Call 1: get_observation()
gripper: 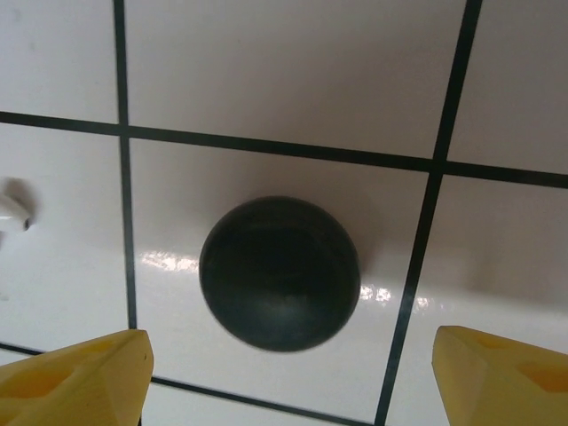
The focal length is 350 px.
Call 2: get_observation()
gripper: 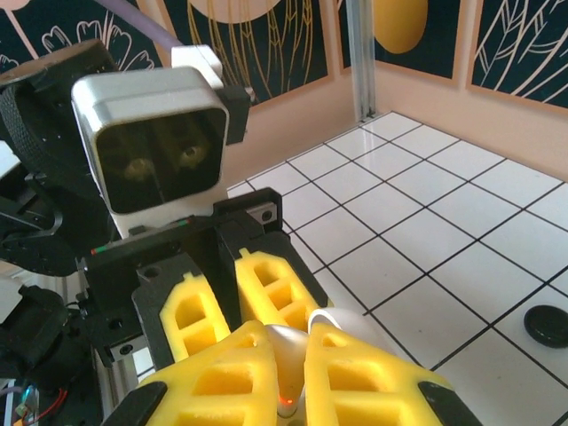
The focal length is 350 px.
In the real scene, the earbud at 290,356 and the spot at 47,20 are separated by 65.8 centimeters, point to point.
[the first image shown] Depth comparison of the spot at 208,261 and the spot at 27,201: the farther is the spot at 27,201.
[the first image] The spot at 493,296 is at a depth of 11.0 centimeters.
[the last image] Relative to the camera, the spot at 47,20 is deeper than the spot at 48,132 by 35.6 centimeters.
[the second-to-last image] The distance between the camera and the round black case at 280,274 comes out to 10.2 centimeters.
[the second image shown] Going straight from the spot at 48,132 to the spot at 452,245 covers 50.4 centimeters.
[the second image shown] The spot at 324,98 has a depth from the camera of 84.4 centimeters.
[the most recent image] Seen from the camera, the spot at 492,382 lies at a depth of 36.6 centimeters.
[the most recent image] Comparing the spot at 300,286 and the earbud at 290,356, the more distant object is the spot at 300,286.
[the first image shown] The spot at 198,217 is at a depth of 12.0 centimeters.
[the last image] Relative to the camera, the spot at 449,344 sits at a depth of 40.5 centimeters.
